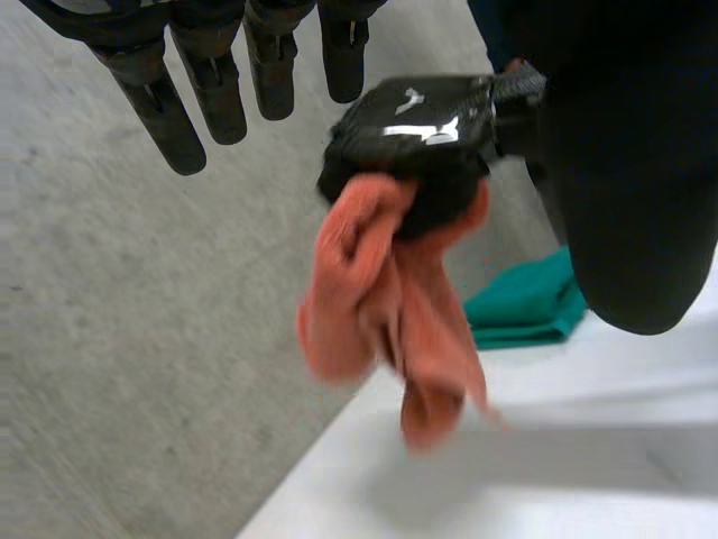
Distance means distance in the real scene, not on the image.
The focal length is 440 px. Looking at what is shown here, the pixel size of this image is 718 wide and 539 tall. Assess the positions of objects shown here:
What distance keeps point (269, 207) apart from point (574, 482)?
62.4 centimetres

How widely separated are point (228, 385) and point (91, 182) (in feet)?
1.136

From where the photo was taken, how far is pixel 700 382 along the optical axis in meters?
0.383

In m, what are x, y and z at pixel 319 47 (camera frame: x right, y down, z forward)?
(-0.095, -0.521, 1.012)

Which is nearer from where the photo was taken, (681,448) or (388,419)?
(681,448)

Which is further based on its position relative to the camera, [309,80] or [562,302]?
[309,80]

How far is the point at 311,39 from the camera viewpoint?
1.002m

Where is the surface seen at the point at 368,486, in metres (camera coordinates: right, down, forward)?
(0.010, 0.255, 0.524)

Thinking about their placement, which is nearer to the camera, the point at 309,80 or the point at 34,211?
the point at 34,211

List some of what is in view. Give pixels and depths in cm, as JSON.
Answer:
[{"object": "teal cloth", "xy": [527, 304], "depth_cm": 58.5}]

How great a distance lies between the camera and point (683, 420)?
359mm

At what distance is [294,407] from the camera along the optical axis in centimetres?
71.6

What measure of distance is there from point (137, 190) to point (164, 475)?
40.0 centimetres

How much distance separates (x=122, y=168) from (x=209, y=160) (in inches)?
5.54

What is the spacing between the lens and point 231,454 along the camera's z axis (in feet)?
2.064

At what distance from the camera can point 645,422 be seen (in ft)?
1.239

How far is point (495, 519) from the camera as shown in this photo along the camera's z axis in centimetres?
37.7

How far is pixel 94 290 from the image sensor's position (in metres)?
0.572
